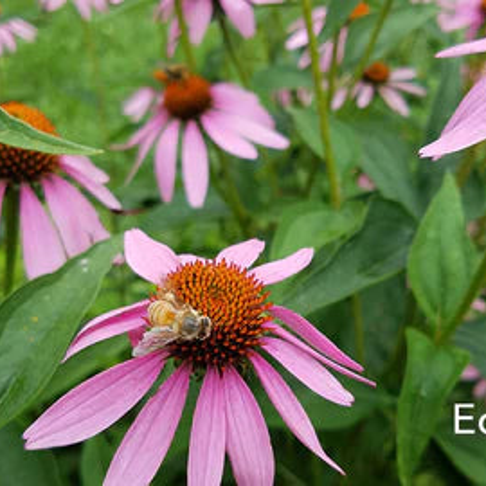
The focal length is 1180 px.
How much farther from the viewer is the echinacea flower at x=193, y=125 than the green leaf at x=36, y=332, in centimeters? Round it.
Answer: 16 cm
How much farther from the viewer is the spot at x=6, y=186 than the orange-brown center disc at x=222, y=310, in centimeters? Round it.
Answer: 9 cm
How much farther from the viewer is the spot at x=47, y=242 than the spot at x=22, y=314, in centimeters? Round it.
Answer: 6 cm
